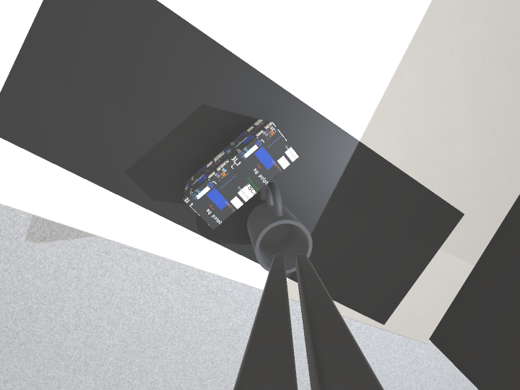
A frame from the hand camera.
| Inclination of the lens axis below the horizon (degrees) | 71° |
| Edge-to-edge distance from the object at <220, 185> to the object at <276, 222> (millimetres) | 15 mm |
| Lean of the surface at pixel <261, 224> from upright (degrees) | 1° |
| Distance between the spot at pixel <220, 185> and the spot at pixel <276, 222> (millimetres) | 80 mm |
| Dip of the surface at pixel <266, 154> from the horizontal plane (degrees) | 0° |
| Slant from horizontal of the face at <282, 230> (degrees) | 0° |
